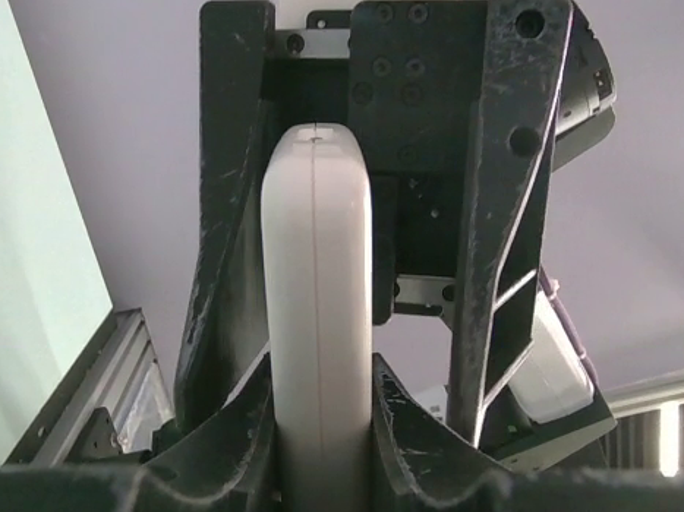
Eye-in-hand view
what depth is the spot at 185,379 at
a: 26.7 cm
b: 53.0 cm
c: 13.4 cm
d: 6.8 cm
c
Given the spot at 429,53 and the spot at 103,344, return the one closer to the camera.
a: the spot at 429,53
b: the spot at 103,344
a
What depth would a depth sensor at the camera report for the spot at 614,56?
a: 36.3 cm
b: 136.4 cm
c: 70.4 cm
c
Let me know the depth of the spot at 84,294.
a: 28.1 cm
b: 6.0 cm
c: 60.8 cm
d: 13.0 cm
c
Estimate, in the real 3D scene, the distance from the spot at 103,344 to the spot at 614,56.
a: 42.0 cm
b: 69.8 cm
b
